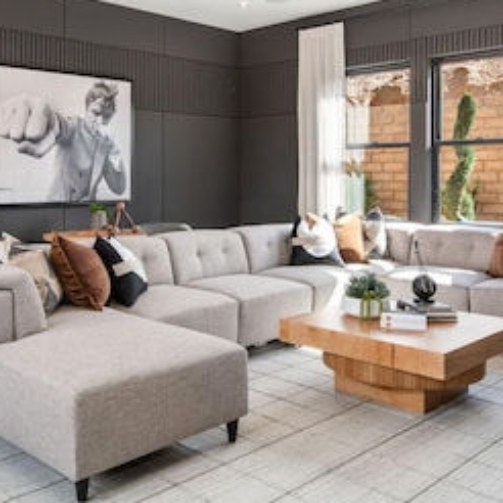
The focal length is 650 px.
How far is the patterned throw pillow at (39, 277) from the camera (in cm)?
347.3
